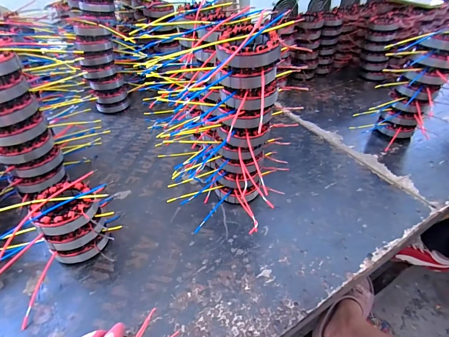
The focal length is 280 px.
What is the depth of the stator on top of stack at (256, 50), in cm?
38.7
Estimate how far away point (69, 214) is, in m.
0.402
